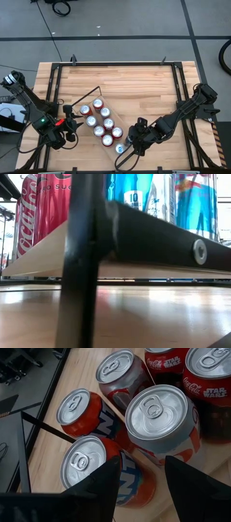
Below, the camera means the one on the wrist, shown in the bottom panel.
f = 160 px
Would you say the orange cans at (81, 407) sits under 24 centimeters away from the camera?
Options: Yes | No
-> Yes
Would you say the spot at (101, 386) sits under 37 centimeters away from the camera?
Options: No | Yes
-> Yes
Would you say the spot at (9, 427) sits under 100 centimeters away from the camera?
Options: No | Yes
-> No
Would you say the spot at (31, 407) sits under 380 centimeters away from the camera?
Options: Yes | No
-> Yes
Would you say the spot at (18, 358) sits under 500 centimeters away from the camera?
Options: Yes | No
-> Yes
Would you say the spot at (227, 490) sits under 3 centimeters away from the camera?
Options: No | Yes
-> No
